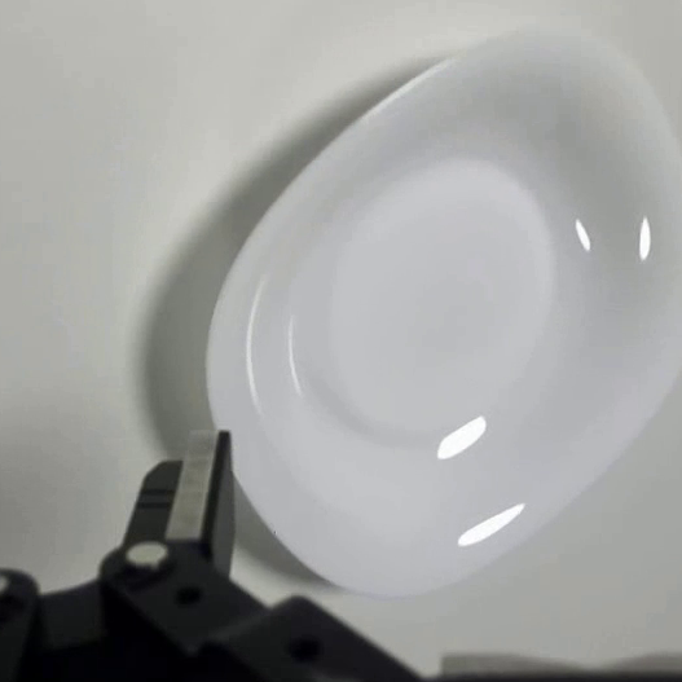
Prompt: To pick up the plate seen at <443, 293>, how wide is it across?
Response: 21.9 centimeters

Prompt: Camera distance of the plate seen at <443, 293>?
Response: 36.7 centimeters

